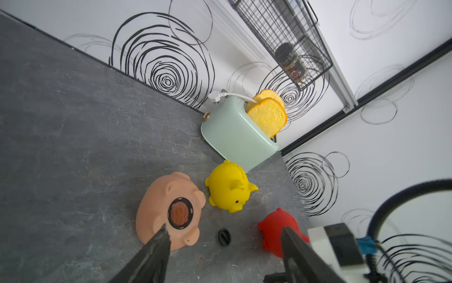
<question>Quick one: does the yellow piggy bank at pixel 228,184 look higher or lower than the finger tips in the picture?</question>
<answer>Higher</answer>
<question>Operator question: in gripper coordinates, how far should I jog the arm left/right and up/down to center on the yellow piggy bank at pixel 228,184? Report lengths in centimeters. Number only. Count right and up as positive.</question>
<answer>(1.0, -16.2)</answer>
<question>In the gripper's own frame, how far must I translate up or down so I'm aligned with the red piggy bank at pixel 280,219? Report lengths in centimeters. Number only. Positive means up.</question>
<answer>-29.4</answer>
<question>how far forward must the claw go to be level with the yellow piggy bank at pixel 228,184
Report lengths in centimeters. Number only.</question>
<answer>23.0</answer>
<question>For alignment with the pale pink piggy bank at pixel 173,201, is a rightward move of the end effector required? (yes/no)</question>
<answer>No</answer>
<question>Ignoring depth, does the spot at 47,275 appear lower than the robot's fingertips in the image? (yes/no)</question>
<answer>Yes</answer>
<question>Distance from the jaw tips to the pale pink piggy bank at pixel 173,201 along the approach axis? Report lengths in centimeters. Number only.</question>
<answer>12.1</answer>
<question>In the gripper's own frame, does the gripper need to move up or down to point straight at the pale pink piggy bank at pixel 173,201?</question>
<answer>down</answer>
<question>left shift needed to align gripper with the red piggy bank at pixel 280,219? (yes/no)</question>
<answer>No</answer>
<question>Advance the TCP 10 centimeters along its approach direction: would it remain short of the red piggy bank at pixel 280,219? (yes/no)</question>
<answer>Yes</answer>
